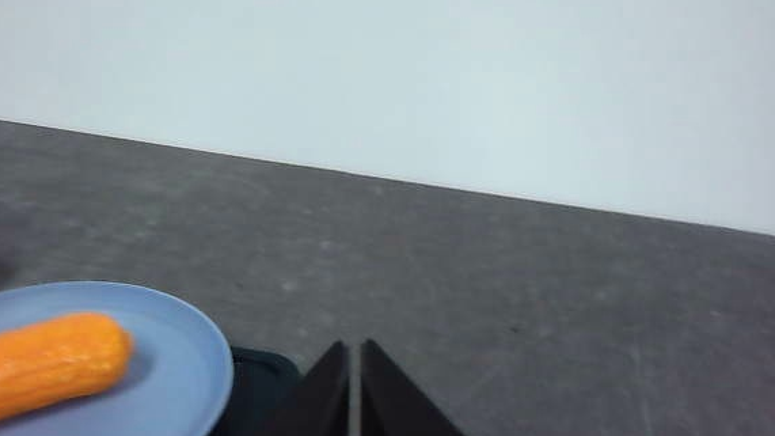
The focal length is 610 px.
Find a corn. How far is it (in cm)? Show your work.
Pixel: (12, 372)
Edge pixels: (2, 331), (25, 412)
Span in the image = √((25 − 2)² + (412 − 331)²) = 84 px
Physical span ≈ 4.6 cm
Depth = focal length × physical span / span in the image = 610 × 4.6 / 84 = 33.4 cm
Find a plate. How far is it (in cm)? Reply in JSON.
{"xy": [164, 404], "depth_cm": 36.0}
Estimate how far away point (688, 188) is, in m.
0.720
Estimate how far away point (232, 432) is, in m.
0.361
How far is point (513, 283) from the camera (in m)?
0.566
